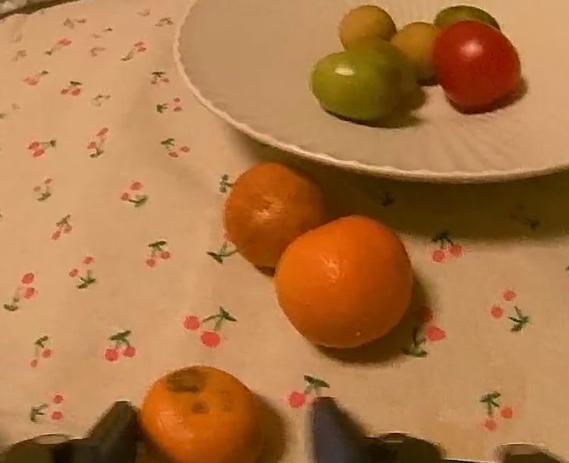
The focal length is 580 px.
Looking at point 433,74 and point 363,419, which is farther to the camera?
point 433,74

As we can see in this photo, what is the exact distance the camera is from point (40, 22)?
0.37m

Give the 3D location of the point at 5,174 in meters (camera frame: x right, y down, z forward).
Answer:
(-0.138, -0.031, 0.265)

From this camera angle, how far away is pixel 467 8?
0.829ft

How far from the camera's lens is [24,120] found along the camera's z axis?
0.29 m

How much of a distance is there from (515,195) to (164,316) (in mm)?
137

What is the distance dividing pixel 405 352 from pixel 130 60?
0.22 m

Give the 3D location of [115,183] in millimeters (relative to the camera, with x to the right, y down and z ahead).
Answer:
(-71, -21, 238)

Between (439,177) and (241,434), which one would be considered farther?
(439,177)

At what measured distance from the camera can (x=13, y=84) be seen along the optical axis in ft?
1.06

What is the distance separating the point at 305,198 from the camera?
0.626 ft

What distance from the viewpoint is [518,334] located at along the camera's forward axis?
0.17 metres

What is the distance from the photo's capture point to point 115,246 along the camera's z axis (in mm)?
219

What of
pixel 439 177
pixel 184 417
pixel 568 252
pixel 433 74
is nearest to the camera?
pixel 184 417

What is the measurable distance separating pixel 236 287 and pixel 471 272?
0.08 m

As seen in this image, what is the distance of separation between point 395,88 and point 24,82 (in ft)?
0.76

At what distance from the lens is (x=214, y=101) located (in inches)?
8.09

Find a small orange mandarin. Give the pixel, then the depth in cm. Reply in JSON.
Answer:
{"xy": [201, 423], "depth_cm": 14.3}
